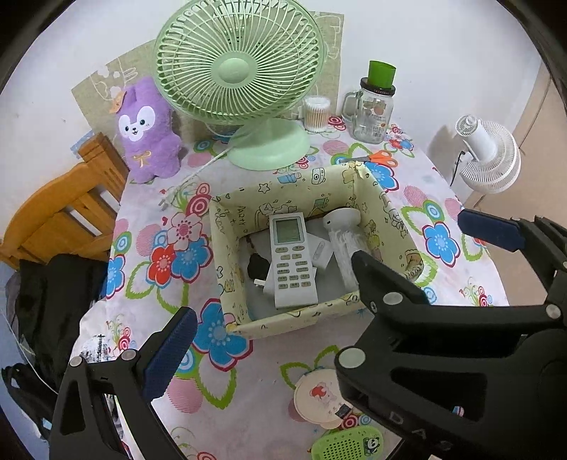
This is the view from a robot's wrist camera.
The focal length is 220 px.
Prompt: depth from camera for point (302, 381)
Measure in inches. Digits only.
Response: 8.8

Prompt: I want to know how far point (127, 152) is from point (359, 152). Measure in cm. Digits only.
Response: 48.4

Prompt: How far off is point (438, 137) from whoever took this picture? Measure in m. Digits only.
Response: 0.603

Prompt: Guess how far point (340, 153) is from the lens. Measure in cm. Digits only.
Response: 40.5

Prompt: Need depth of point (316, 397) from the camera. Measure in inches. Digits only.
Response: 8.3

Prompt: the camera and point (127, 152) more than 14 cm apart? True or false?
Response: True.

